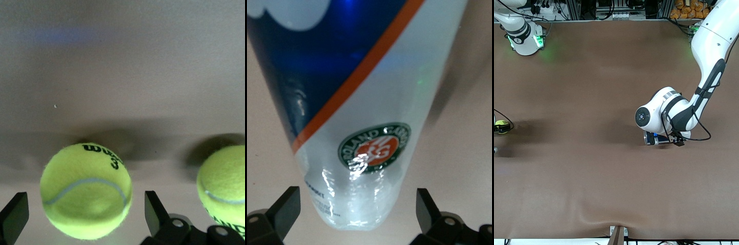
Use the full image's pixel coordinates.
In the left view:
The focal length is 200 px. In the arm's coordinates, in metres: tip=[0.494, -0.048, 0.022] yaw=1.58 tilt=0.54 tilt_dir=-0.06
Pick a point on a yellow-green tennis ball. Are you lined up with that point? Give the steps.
Yellow-green tennis ball: at (86, 191)
Spot straight below the gripper: (88, 171)
Gap right in the picture ≈ 0.003 m
Gap up in the picture ≈ 0.042 m (as if seen from straight overhead; perspective puts the point's pixel below the landing spot)
Picture right, in the arm's axes = (cos(yaw), sin(yaw)) = (cos(1.58), sin(1.58)) = (-0.009, 1.000)
Picture up, in the arm's axes = (-sin(yaw), cos(yaw)) = (-1.000, -0.009)
Move = gap right × picture right + gap up × picture up = 0.003 × (-0.009, 1.000) + 0.042 × (-1.000, -0.009) = (-0.042, 0.003) m
Target = tip + move = (0.494, -0.048) + (-0.042, 0.003) = (0.452, -0.045) m
Distance to move = √((-0.042)² + 0.003²) = 0.042 m
Lined up (within 0.02 m)? 0.042 ≥ 0.02, so no
